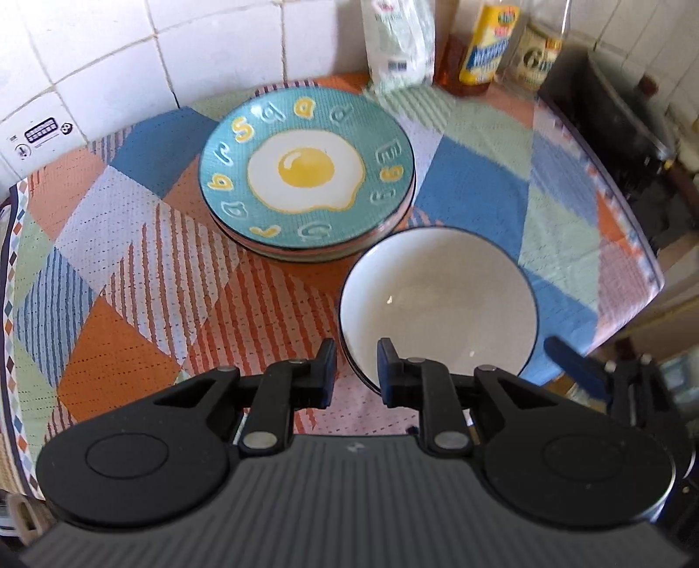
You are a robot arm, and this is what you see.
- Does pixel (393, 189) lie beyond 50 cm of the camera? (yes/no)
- no
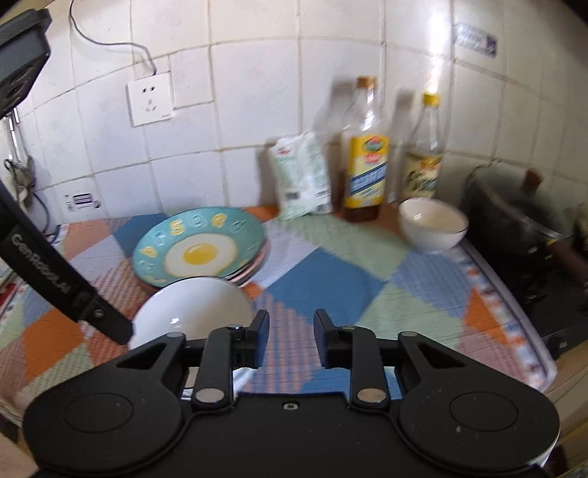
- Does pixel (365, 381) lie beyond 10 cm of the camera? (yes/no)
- no
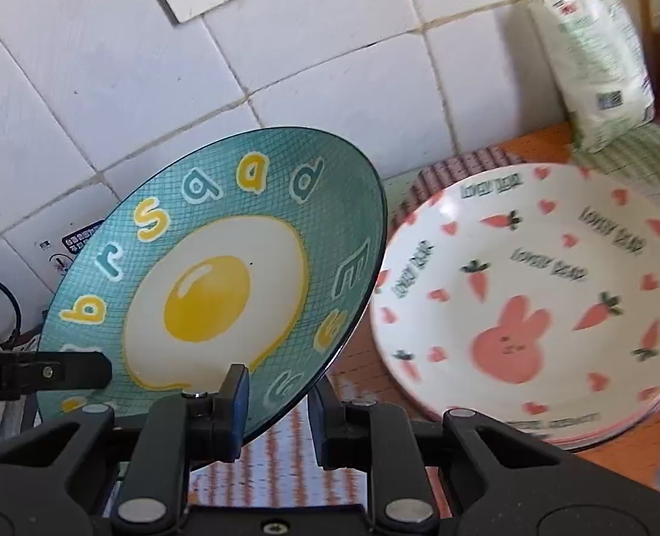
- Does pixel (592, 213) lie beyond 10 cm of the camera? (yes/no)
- yes
